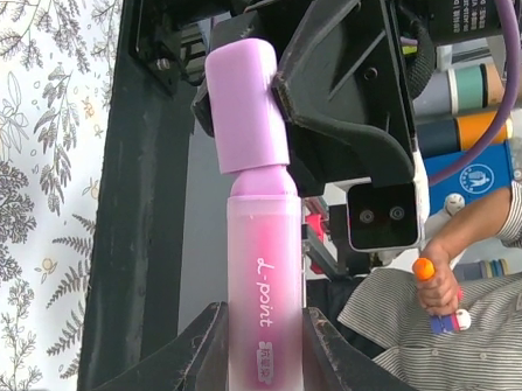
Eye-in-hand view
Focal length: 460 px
Input: Width of the lilac cap please. (in millimetres)
Output: 20 millimetres
Input: If I drew a straight line from the lilac cap seen at (242, 68) to the pink bottle seen at (265, 208), how long would it be, in millimetres?
Output: 43 millimetres
Input: What depth would a depth sensor at the camera report for the pink bottle, in millimetres?
Output: 139 millimetres
Input: Could you estimate how far the lilac cap is from the camera, in millimetres?
Output: 139 millimetres
